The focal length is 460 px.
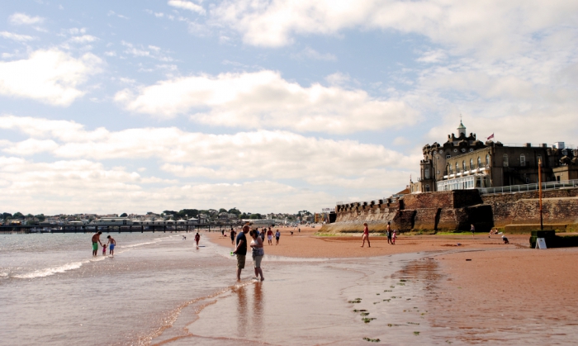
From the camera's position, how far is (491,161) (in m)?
57.3

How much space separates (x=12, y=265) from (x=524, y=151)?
55.5 meters

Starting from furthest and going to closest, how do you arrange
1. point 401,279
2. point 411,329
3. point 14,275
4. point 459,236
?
1. point 459,236
2. point 14,275
3. point 401,279
4. point 411,329

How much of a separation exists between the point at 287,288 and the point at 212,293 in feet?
7.05

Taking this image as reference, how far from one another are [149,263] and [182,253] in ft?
32.4

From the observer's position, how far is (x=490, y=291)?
11.1 m

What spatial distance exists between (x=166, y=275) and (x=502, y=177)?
1944 inches

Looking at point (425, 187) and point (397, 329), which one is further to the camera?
point (425, 187)

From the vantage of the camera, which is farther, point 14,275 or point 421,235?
point 421,235

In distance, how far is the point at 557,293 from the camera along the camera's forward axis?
10570 mm

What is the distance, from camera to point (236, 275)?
56.8 feet

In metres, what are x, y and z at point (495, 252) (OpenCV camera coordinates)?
(10.45, 4.02, 23.56)

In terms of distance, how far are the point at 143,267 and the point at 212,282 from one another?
8320 mm

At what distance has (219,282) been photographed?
15.6m

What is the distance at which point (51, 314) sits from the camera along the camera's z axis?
10609mm

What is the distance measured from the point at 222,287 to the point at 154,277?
15.0 ft

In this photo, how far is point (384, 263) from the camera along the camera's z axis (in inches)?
786

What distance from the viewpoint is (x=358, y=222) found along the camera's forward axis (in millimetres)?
63719

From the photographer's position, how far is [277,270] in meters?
19.0

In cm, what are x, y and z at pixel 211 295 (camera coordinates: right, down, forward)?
(-213, 337, 1280)

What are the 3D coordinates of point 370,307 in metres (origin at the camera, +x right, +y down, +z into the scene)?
(1.74, 2.88, 9.94)

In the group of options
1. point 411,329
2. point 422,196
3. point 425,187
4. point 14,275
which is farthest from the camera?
point 425,187

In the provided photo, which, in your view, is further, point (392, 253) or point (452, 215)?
point (452, 215)
